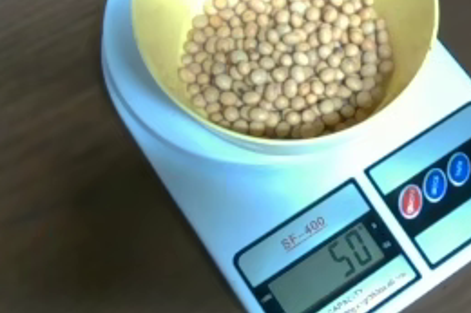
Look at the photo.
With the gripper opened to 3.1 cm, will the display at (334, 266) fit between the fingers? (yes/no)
Yes

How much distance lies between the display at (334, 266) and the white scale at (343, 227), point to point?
1.9 cm

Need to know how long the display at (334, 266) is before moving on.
5.2 cm

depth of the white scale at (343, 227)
27.0 cm

